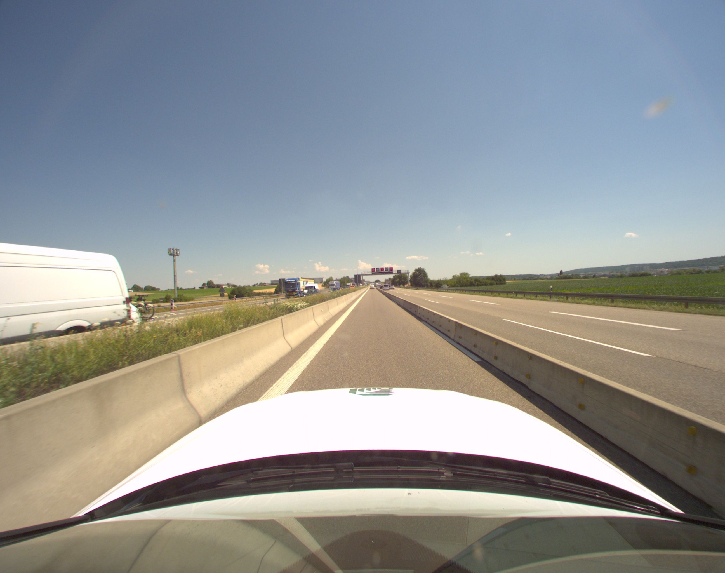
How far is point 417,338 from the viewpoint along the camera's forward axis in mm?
7832

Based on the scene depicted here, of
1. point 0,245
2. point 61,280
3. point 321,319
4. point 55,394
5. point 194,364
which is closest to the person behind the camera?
point 55,394

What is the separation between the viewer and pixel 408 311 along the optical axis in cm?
1590

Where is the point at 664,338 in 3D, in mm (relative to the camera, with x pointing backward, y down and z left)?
(-7281, 1414, -7974)

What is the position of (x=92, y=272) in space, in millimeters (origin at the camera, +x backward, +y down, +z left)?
(-6808, -297, 6912)

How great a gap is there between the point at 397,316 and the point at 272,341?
855cm

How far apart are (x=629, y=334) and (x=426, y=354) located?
21.5 ft

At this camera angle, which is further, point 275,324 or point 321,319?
point 321,319

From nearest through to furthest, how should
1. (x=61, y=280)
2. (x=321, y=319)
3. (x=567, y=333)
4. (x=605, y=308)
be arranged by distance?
(x=61, y=280) → (x=567, y=333) → (x=321, y=319) → (x=605, y=308)

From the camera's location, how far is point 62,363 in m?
2.96

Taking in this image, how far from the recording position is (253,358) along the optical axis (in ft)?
15.9

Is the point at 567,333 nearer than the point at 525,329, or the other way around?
the point at 567,333

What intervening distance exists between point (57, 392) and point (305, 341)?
231 inches

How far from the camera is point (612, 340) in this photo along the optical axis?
705cm

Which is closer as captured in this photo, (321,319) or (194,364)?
(194,364)

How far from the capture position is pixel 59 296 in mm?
6013

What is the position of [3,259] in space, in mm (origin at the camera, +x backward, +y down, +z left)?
(-5194, -475, 6971)

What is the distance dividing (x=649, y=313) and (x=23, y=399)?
1909 cm

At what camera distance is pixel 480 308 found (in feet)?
56.0

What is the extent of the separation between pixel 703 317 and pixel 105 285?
21.2 m

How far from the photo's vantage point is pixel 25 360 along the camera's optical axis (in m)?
2.81

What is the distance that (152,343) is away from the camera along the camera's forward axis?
11.8 feet

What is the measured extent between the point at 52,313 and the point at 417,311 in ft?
39.8
